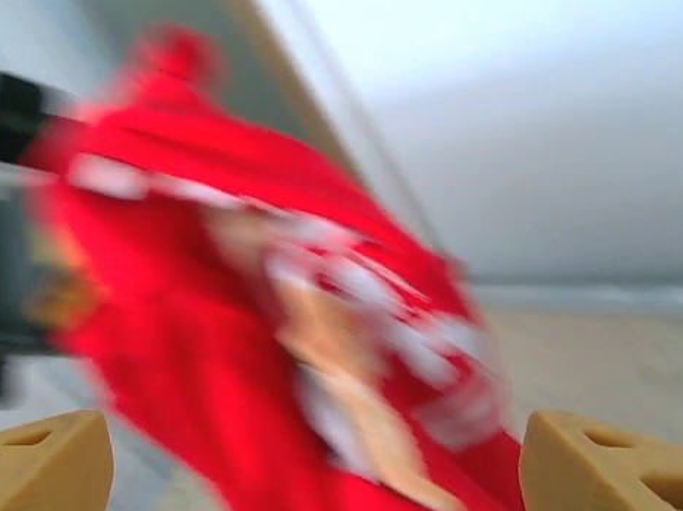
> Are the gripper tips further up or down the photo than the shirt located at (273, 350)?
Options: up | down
down
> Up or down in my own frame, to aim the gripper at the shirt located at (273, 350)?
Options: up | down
down
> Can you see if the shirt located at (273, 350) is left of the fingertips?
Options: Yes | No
Yes
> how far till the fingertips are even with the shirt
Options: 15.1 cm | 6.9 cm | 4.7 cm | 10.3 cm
10.3 cm
